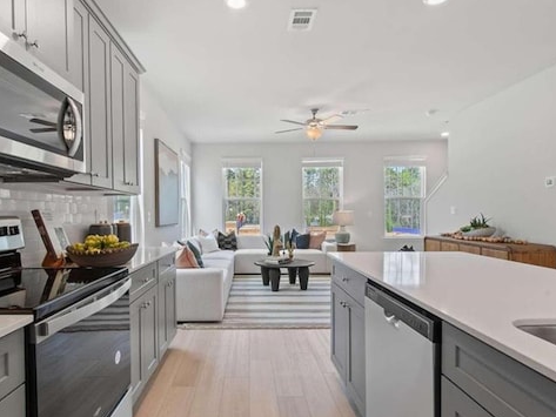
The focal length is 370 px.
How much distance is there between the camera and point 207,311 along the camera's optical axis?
3932mm

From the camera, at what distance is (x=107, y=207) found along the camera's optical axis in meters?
3.20

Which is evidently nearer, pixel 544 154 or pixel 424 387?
pixel 424 387

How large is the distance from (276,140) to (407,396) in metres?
6.88

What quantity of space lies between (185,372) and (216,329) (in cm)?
102

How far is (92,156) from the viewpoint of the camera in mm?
2188

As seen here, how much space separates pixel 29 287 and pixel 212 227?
668cm

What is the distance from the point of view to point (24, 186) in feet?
6.50

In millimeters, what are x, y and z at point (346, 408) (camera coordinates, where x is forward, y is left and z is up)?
(2315, -416, -1246)

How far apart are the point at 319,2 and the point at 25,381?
286 centimetres

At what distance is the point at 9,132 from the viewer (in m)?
1.28

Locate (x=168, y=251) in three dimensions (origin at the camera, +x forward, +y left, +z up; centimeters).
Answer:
(301, 92, -37)

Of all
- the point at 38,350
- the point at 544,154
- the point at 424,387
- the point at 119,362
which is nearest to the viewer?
the point at 38,350

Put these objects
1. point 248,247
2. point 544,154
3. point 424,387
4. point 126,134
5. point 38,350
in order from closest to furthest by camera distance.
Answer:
point 38,350
point 424,387
point 126,134
point 544,154
point 248,247

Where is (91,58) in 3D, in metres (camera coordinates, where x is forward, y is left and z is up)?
(2.23, 1.17, 0.94)

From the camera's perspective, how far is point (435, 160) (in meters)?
8.51

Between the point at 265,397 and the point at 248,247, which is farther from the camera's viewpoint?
the point at 248,247

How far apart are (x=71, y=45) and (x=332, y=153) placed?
22.5 feet

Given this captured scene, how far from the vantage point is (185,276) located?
3889 millimetres

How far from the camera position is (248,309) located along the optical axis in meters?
4.48

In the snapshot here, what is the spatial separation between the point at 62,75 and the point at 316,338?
9.79ft

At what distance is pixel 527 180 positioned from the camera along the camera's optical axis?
15.9 ft

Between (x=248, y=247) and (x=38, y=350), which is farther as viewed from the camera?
(x=248, y=247)
